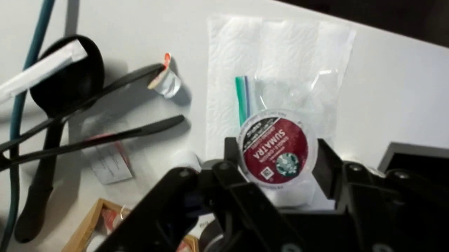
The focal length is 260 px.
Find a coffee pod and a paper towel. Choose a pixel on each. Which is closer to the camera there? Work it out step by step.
Coffee pod: at (275, 150), depth ~ 15.1 cm
Paper towel: at (231, 42), depth ~ 30.6 cm
Comparison: 15.1 < 30.6
Closer: coffee pod
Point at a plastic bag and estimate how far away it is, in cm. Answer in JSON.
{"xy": [301, 95], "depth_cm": 35.3}
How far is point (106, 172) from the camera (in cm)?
34.0
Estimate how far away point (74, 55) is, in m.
0.234
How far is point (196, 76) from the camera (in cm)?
31.7
